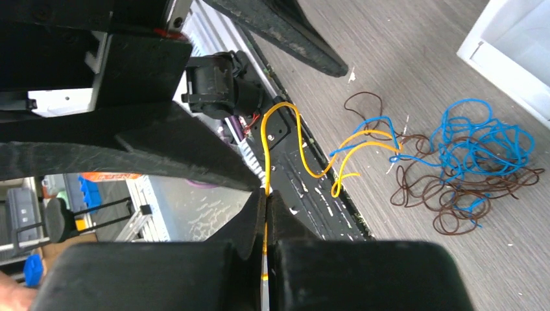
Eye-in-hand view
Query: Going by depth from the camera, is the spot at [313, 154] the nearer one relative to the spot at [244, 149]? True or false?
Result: True.
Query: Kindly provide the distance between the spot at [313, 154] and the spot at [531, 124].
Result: 25.5 centimeters.
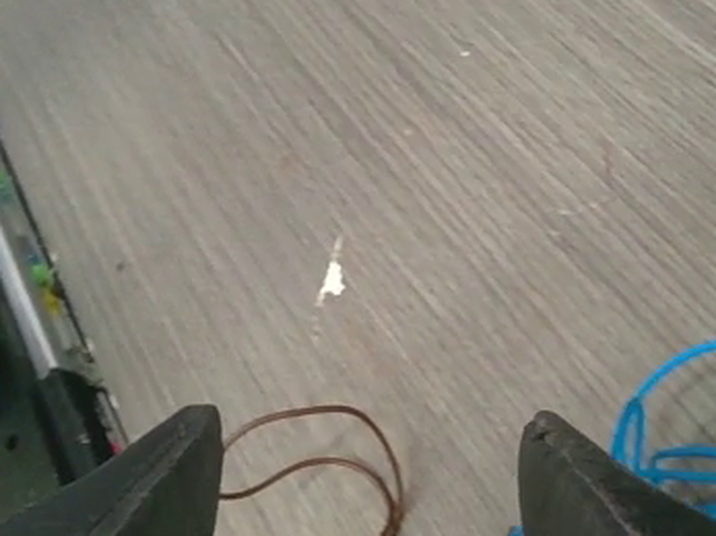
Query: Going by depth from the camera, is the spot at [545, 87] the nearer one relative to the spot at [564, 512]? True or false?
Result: False.
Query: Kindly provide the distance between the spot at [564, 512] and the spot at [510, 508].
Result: 12.5 centimeters.
